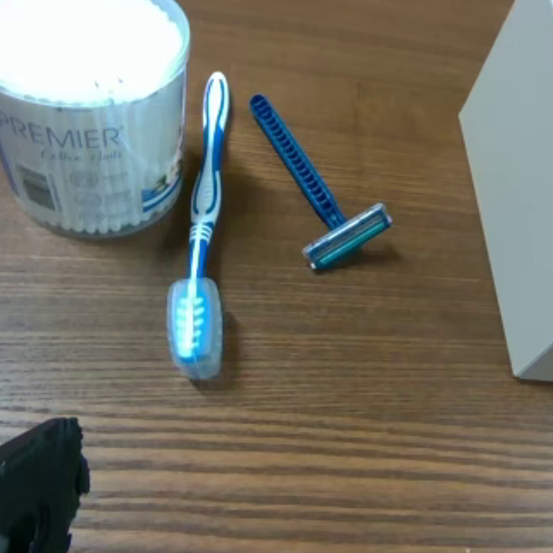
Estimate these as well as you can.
Q: Looking from the bottom of the picture upward, is the white-and-blue toothbrush at (195, 340) seen earlier than the blue razor at (352, 231)?
[a] yes [b] no
A: [a]
Q: From the camera's view, which side of the white-and-blue toothbrush at (195, 340) should I push, left or right, to slide it away from the blue razor at (352, 231)?
[a] right [b] left
A: [a]
Q: Would choosing the blue razor at (352, 231) be an error if the request was for whichever of the blue razor at (352, 231) and the white-and-blue toothbrush at (195, 340) is further left in the image?
[a] yes [b] no
A: [a]
